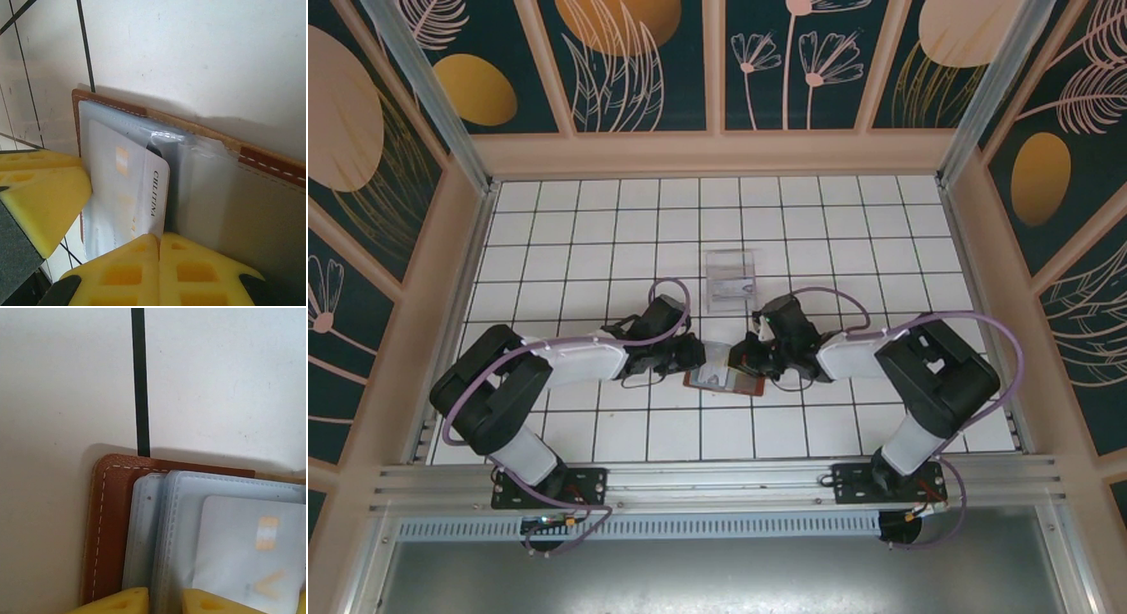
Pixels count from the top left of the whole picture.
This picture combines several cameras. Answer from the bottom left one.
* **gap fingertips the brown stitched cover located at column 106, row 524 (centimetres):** 3
